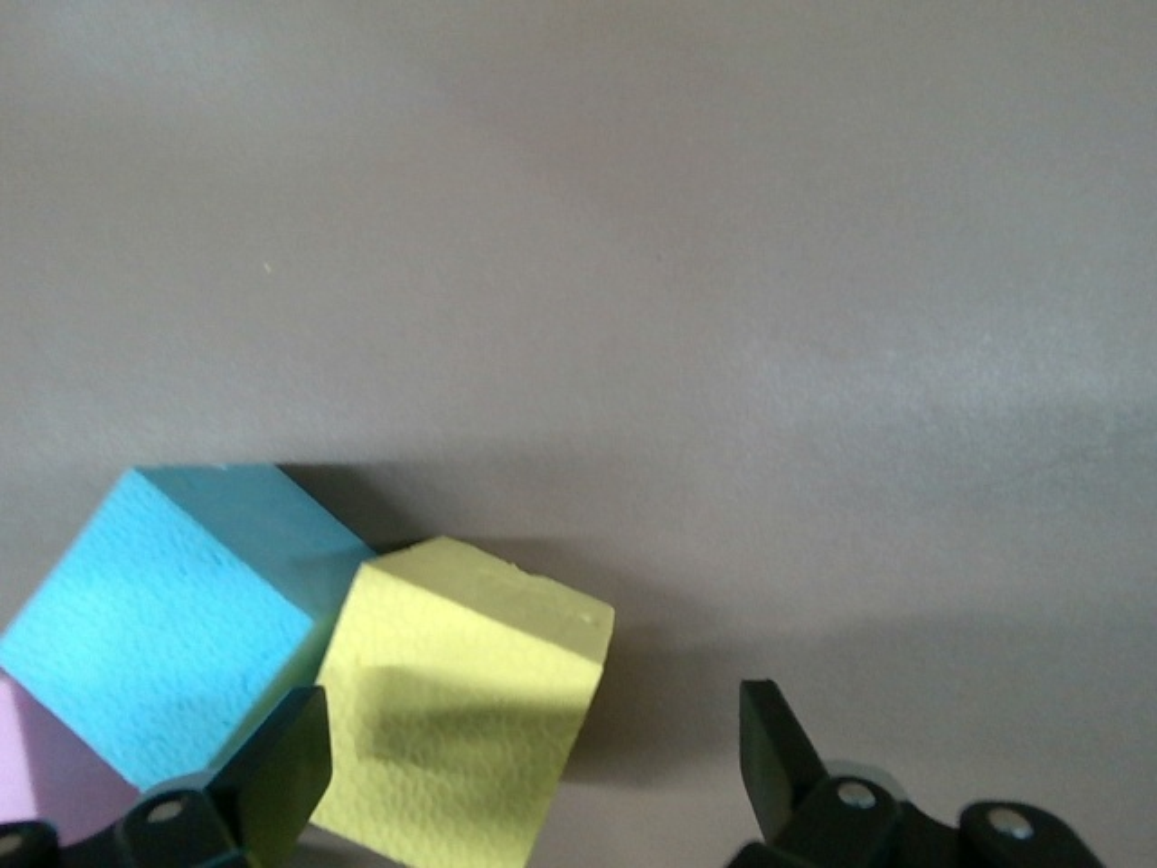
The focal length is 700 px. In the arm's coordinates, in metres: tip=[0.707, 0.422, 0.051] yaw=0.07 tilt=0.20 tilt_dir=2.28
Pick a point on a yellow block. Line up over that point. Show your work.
Yellow block: pixel (463, 660)
Spot straight below the gripper: (536, 691)
Gap right in the image ~ -0.015 m
Gap up in the image ~ 0.009 m
Image right, in the arm's axes = (cos(yaw), sin(yaw)) = (cos(0.07), sin(0.07)) = (0.998, 0.070)
Image up, in the arm's axes = (-sin(yaw), cos(yaw)) = (-0.070, 0.998)
Move = gap right * image right + gap up * image up = -0.015 * (0.998, 0.070) + 0.009 * (-0.070, 0.998) = (-0.016, 0.008) m
Goal = tip + move = (0.707, 0.422) + (-0.016, 0.008) = (0.691, 0.430) m
Length of the move = sqrt((-0.016)**2 + 0.008**2) = 0.018 m
Lined up before the move (within 0.02 m)? 0.018 < 0.02, so yes
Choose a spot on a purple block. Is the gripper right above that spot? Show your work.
Purple block: pixel (55, 778)
Spot straight below the gripper: (536, 691)
Gap right in the image ~ -0.127 m
Gap up in the image ~ -0.026 m
Image right, in the arm's axes = (cos(yaw), sin(yaw)) = (cos(0.07), sin(0.07)) = (0.998, 0.070)
Image up, in the arm's axes = (-sin(yaw), cos(yaw)) = (-0.070, 0.998)
Move = gap right * image right + gap up * image up = -0.127 * (0.998, 0.070) + (-0.026) * (-0.070, 0.998) = (-0.125, -0.035) m
Goal = tip + move = (0.707, 0.422) + (-0.125, -0.035) = (0.582, 0.387) m
Length of the move = sqrt((-0.125)**2 + (-0.035)**2) = 0.130 m
Lined up (within 0.02 m)? 0.130 >= 0.02, so no
